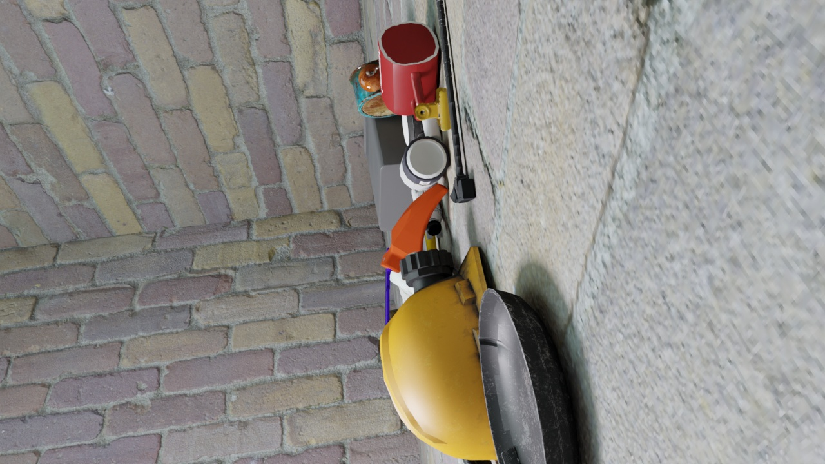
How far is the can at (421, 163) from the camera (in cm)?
87.4
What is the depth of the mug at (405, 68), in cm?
82.2
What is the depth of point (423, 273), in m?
0.91
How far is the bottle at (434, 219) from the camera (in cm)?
97.4
